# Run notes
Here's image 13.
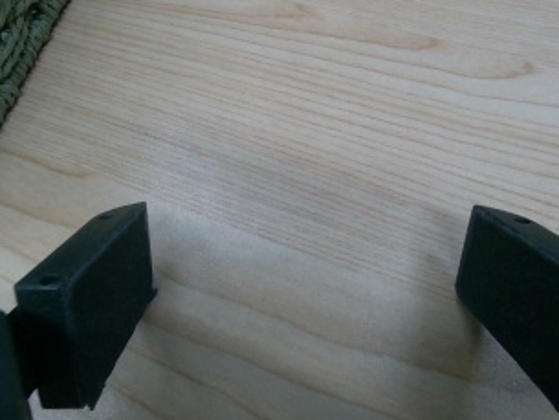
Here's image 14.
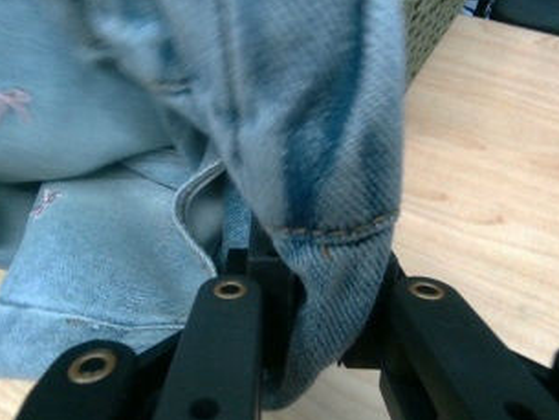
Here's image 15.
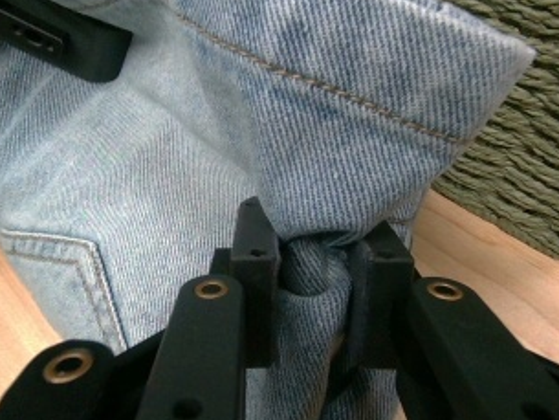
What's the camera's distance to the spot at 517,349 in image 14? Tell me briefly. 7.3 inches or so.
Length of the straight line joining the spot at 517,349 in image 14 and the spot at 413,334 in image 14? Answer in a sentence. I get 6.1 inches.
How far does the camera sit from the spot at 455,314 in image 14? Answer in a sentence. The depth is 2.7 inches.
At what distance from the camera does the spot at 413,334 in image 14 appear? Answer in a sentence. It's 2.6 inches away.
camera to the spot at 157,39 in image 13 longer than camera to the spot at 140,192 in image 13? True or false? True
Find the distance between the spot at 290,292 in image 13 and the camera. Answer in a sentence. The depth is 4.0 inches.
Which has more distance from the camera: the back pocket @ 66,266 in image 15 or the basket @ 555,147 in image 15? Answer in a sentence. The basket is further.
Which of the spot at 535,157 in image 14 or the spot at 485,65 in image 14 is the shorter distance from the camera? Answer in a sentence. The spot at 535,157 in image 14 is the nearer one.
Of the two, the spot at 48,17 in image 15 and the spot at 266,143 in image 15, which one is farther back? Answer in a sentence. I think the spot at 48,17 in image 15.
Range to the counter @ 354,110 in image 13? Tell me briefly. Close to 5.1 inches.
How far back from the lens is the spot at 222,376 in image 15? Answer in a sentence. Its depth is about 2.0 inches.
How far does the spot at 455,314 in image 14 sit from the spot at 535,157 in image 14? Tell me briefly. Approximately 9.8 inches.
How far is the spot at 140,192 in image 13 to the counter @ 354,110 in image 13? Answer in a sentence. They're about 2.8 inches apart.
